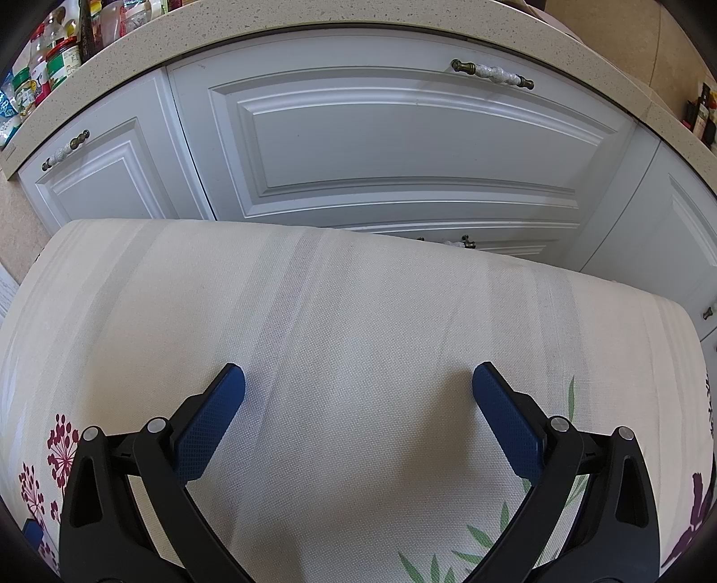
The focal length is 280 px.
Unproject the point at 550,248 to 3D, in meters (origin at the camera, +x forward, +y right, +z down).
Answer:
(0.559, 0.469, -0.099)

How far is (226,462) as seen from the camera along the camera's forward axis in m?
0.09

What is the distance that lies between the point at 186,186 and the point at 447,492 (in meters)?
0.41

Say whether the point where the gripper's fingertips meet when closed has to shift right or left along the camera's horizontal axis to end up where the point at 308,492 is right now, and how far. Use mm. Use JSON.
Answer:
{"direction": "left", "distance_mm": 20}

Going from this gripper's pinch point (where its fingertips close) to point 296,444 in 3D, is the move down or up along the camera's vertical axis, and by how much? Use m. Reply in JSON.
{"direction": "down", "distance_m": 0.024}

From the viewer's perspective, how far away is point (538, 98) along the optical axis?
0.26m

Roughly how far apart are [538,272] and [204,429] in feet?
0.61

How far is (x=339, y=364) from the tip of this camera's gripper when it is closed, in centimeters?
1.9

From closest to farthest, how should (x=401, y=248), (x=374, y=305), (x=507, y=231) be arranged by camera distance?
(x=374, y=305)
(x=401, y=248)
(x=507, y=231)

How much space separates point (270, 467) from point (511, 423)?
0.293 feet

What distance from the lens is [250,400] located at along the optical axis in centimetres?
10.3

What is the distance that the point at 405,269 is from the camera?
143 mm

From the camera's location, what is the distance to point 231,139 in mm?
288

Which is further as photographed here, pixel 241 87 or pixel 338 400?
pixel 241 87

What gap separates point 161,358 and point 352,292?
0.346ft

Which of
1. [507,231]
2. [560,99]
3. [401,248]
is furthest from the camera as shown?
[507,231]

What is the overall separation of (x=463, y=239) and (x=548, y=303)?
1.281 ft

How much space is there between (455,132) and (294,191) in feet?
0.80

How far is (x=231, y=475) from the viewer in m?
0.08

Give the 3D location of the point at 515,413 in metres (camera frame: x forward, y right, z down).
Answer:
(0.073, 0.050, 0.040)

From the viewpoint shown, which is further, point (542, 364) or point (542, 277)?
point (542, 277)

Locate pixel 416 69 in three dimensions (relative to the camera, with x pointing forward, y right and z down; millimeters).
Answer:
(241, 66, -255)

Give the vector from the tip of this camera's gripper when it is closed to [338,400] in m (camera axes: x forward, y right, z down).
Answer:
(-0.025, -0.010, 0.008)

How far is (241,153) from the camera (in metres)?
0.31

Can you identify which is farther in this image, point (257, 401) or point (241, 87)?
point (241, 87)

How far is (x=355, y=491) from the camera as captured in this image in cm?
8.3

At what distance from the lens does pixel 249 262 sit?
0.15 metres
